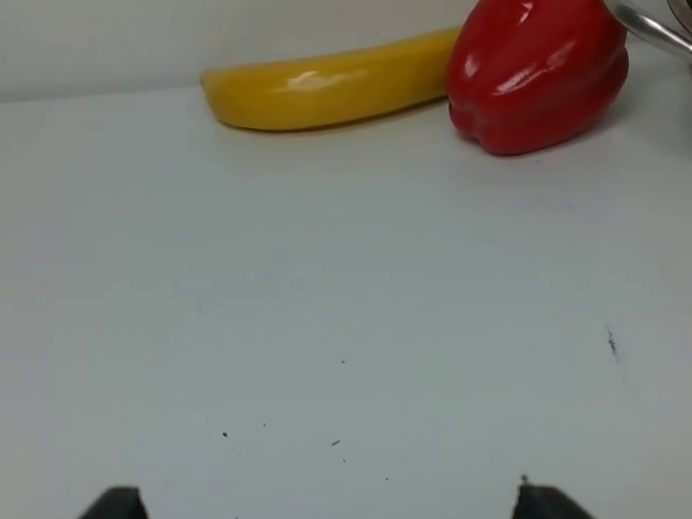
### What's the depth to the point at (195,127) (millimetres)? No need to be exact. Spell it out.
Five hundred twenty millimetres

### Let me know the depth of the point at (528,99). I need it in millimetres. No need to be exact. Spell it out.
Four hundred forty-seven millimetres

### Is the point at (543,245) at less than 300 millimetres from the camera? (yes/no)
No

### Judge whether the point at (601,452) lies more than 640 millimetres away from the camera. (yes/no)
No

### How far is the point at (543,245) located from the point at (239,371) (millimetres)? No need to be exact. Spell it out.
One hundred forty-eight millimetres

### Check which of the point at (591,79) and the point at (239,371) is farther from the camera.
The point at (591,79)

